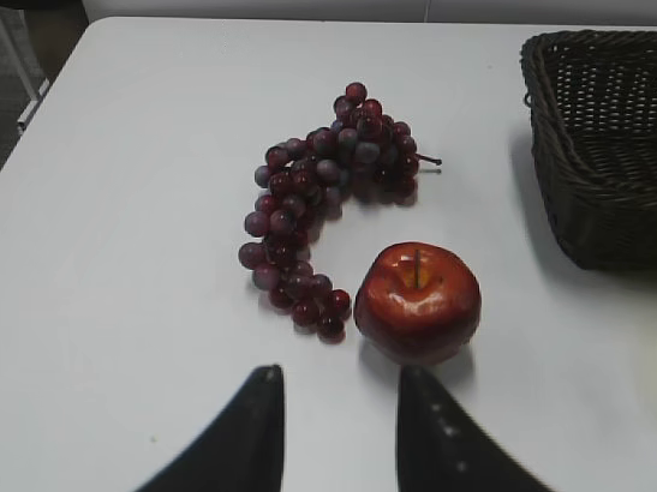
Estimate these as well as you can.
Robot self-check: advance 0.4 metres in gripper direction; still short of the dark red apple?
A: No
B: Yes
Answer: A
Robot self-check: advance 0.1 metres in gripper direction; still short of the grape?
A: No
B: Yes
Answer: B
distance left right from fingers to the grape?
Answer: 0.009 metres to the left
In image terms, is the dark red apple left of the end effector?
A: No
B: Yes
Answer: A
